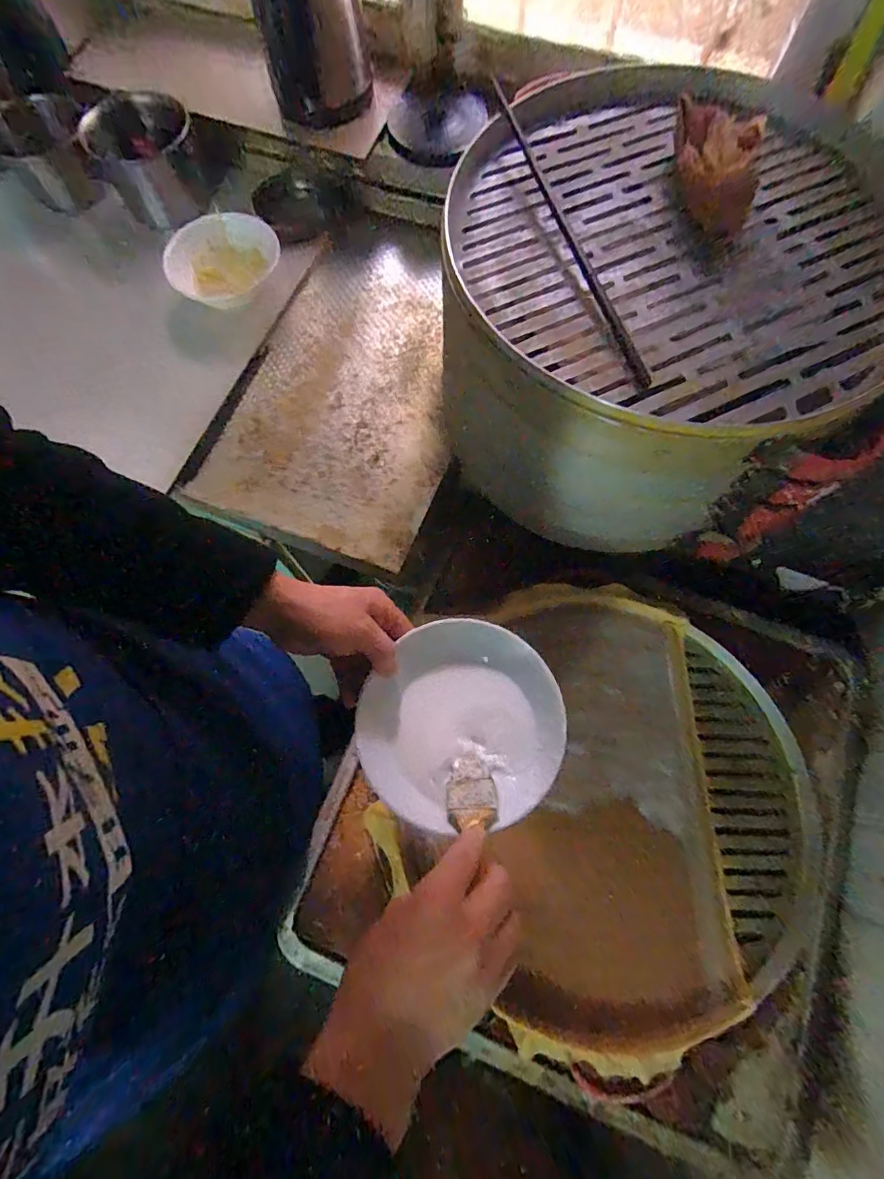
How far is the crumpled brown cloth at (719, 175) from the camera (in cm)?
49.5
